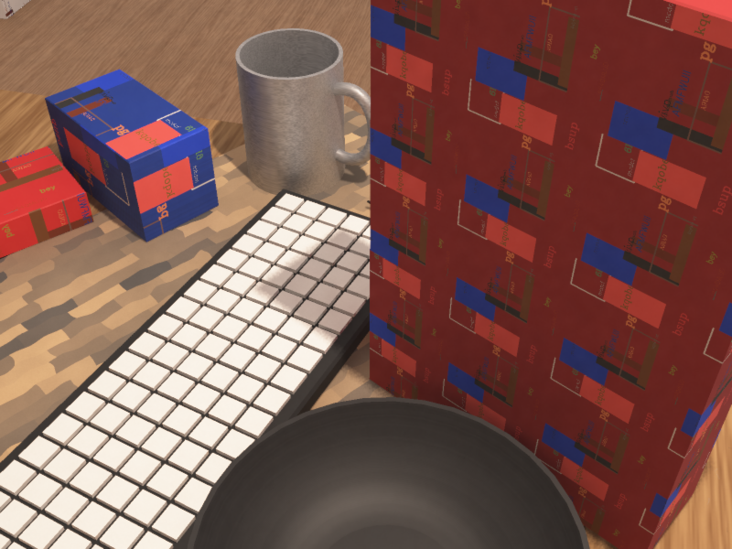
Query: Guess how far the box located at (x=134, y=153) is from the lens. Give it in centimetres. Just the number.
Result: 61.8
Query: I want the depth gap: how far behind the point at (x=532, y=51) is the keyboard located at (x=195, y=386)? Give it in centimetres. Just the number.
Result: 19.2
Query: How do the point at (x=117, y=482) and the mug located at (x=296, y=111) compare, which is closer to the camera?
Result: point at (x=117, y=482)
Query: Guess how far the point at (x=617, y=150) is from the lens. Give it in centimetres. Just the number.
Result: 33.8
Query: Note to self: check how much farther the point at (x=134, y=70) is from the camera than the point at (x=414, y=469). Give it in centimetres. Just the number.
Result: 222.2
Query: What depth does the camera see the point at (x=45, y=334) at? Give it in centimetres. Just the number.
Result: 58.6
